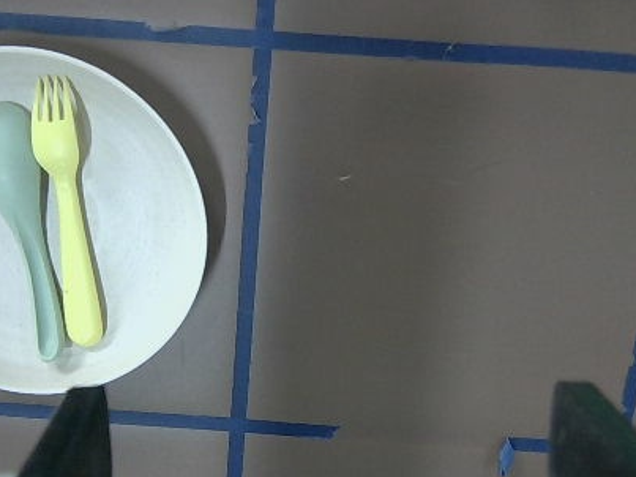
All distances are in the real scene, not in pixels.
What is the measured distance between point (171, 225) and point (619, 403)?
0.293 meters

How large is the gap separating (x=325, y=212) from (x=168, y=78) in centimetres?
11.6

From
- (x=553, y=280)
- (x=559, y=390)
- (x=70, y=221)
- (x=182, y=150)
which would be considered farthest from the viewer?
(x=553, y=280)

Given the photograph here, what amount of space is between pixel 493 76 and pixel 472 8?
0.038 metres

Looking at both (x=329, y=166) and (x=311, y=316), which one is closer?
(x=329, y=166)

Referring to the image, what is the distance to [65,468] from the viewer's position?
0.115m

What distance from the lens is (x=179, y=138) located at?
1.347 ft

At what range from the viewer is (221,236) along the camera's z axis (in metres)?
0.428

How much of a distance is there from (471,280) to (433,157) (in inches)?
3.05

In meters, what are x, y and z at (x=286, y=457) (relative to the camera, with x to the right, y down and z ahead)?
(-0.020, 0.138, 0.470)

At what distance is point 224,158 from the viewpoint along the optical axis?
0.414 meters

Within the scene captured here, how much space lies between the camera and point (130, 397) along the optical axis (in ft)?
1.499

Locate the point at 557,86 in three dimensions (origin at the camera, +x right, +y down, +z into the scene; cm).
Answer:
(12.9, -8.3, 40.6)

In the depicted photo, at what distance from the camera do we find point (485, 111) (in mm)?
409

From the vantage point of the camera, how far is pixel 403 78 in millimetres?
402

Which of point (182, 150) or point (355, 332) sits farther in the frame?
point (355, 332)

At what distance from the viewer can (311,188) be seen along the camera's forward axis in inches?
16.52

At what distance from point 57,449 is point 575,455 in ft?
0.296

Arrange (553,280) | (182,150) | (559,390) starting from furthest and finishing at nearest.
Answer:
(553,280) → (182,150) → (559,390)

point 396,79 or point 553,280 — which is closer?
point 396,79

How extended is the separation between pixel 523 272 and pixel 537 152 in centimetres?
7.1

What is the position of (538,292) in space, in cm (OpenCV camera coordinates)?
(12.9, 3.2, 44.2)

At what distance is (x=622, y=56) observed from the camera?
40.2 centimetres
